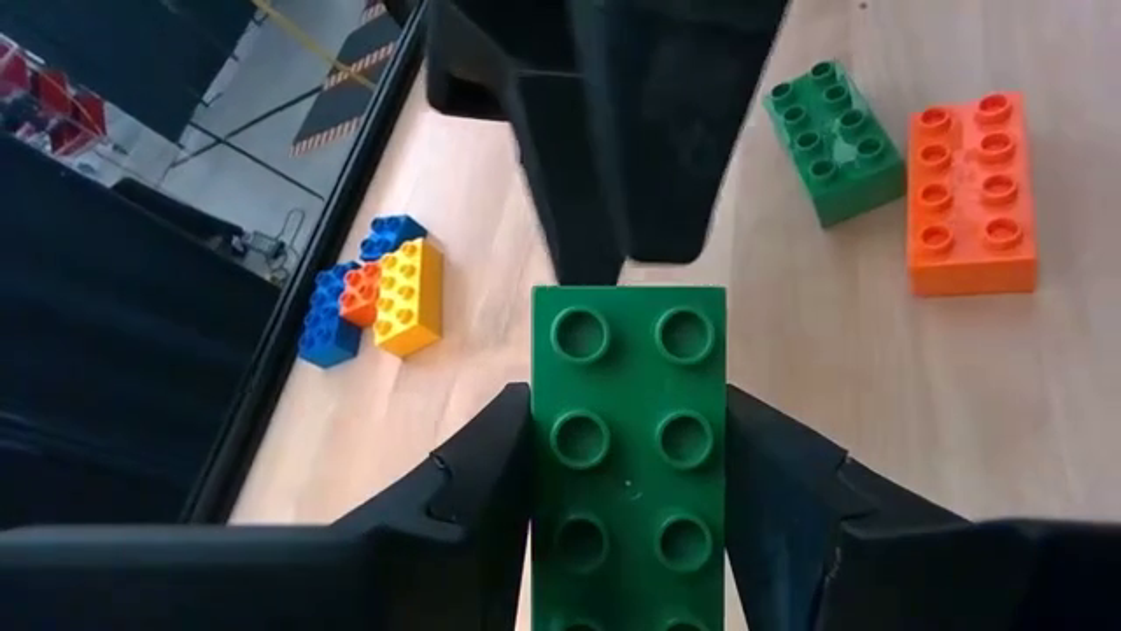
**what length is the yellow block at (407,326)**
Approximately 0.065 metres.

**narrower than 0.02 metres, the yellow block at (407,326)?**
Nope.

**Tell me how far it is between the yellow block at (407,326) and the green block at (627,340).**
Approximately 0.234 metres.

